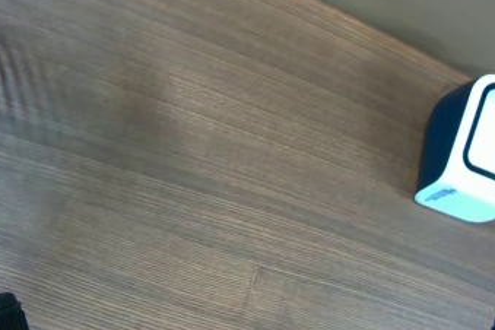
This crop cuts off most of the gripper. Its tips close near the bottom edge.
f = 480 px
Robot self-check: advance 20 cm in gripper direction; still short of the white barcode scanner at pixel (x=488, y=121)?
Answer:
Yep.
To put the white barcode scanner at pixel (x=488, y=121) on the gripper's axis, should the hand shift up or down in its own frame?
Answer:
Down.
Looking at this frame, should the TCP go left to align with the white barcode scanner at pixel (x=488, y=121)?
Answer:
Nope.
